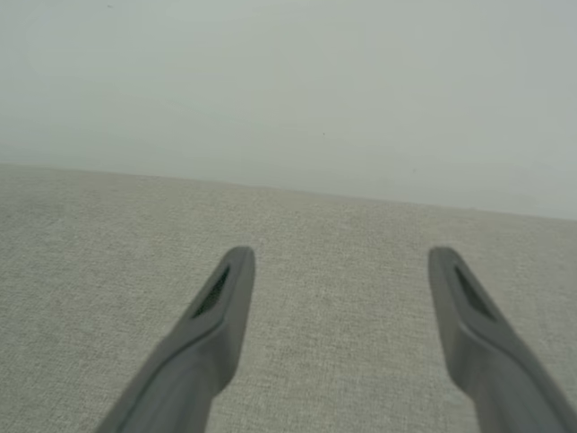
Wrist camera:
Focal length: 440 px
- Between pixel (87, 135) and pixel (387, 320), which is at greater depth? Answer in JSON.
- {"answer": "pixel (87, 135)"}
- Please determine how far apart pixel (510, 347) and pixel (99, 157) are. In m, please. No need to be exact. Answer in JSON.
- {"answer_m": 0.73}
- Can you tell how far pixel (555, 339) is from the camera? In m, please. No need to be exact. Answer in JSON.
- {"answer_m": 0.27}
- I want to know how far pixel (510, 347) is from the camera. In m, please. No need to be exact. Answer in JSON.
- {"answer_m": 0.07}
